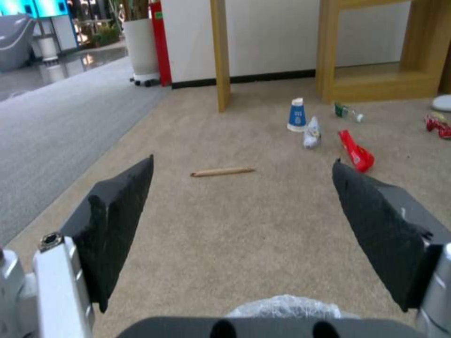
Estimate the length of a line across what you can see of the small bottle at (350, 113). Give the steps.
Actual span ~ 14.6 cm
Edge pixels: (334, 108), (362, 118)
Span in the image = sqrt((362 - 334)**2 + (118 - 108)**2) = 30 px
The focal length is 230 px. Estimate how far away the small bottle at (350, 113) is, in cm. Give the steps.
Depth = focal length * actual span / span in the image = 230 * 14.6 / 30 = 111.9 cm
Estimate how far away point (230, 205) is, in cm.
80.6
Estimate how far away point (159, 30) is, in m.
2.140
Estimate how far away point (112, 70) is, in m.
3.605
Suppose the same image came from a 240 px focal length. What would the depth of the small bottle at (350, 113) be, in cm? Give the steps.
Depth = focal length * actual span / span in the image = 240 * 14.6 / 30 = 116.8 cm
